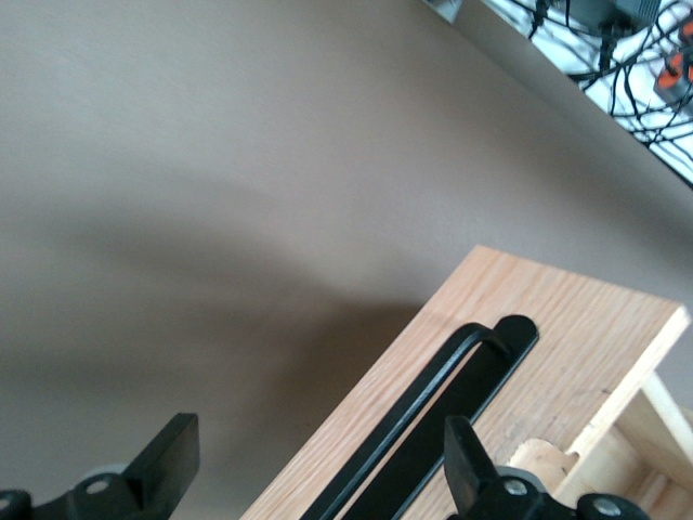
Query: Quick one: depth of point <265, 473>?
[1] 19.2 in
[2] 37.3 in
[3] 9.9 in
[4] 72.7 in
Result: 1
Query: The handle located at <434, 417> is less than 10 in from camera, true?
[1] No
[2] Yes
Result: 2
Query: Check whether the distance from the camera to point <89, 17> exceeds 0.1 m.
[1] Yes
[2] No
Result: 1
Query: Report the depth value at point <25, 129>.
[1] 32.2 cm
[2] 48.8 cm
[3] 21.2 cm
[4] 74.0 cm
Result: 1
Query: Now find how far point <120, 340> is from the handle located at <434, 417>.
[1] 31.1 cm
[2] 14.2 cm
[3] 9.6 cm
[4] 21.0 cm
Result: 1
